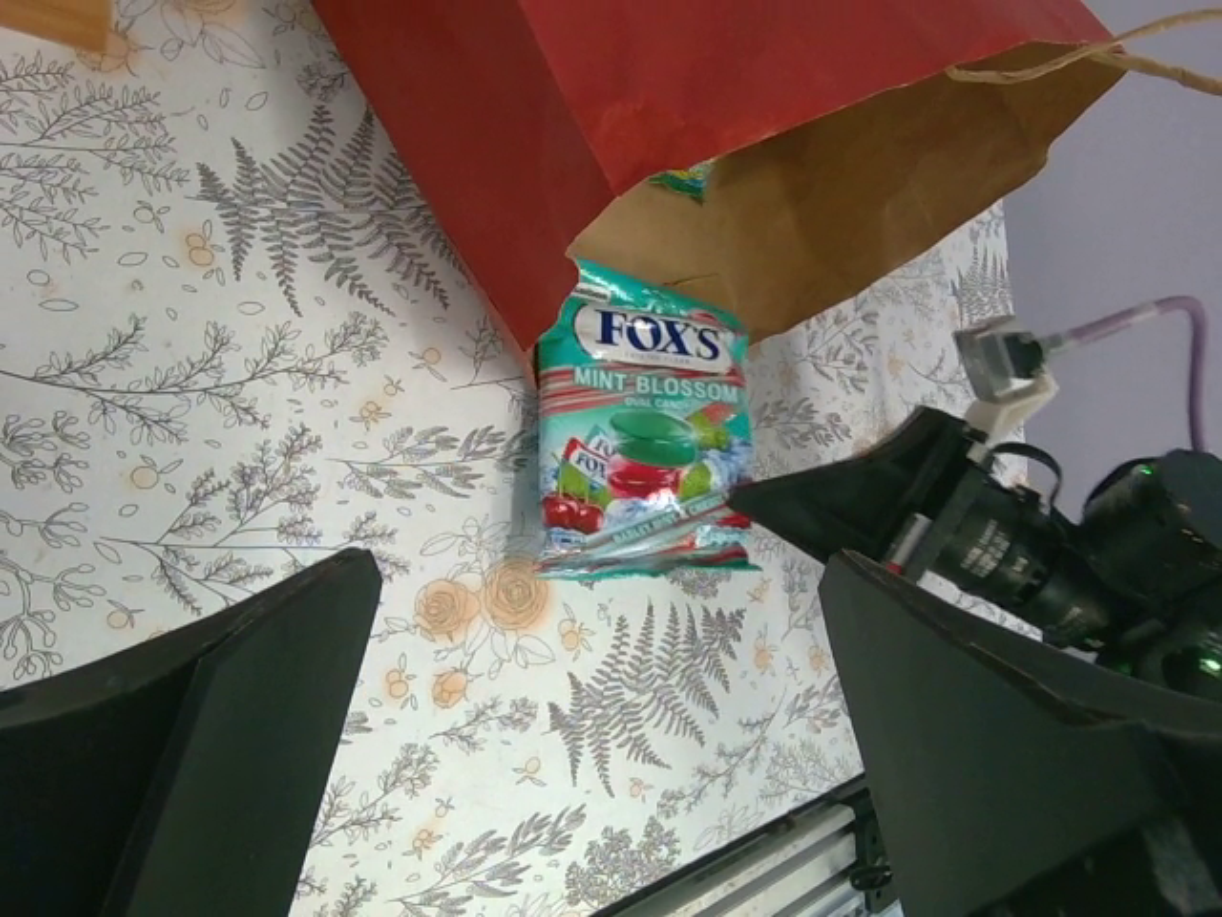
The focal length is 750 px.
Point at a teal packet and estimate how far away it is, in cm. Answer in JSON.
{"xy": [642, 386], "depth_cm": 39.7}
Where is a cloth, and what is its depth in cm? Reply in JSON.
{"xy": [256, 373], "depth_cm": 31.5}
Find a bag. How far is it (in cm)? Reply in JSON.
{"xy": [531, 113], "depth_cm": 22.6}
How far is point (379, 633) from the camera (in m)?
0.340
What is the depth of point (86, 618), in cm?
27.4
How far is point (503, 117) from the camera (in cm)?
24.1
